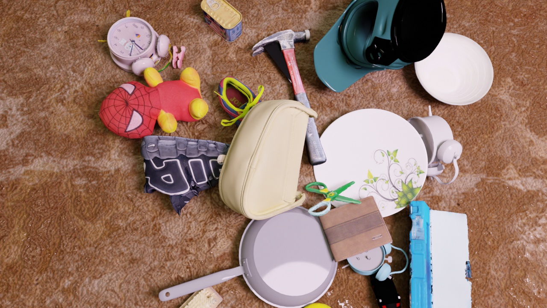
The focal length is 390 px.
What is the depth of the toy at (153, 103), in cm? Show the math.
Endpoints: (98, 114), (200, 83)
Actual span ≈ 22.2 cm
Span in pixels = √((200 - 98)² + (114 - 83)²) = 107 px
Depth = focal length · actual span / span in pixels = 390 · 22.2 / 107 = 80.9 cm
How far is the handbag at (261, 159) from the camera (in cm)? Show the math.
Endpoints: (266, 100), (266, 218)
Actual span ≈ 22.6 cm
Span in pixels = 218 - 100 = 118 px
Depth = focal length · actual span / span in pixels = 390 · 22.6 / 118 = 74.7 cm
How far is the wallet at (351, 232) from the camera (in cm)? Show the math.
Endpoints: (326, 238), (383, 218)
Actual span ≈ 11.7 cm
Span in pixels = √((383 - 326)² + (238 - 218)²) = 60 px
Depth = focal length · actual span / span in pixels = 390 · 11.7 / 60 = 76.0 cm
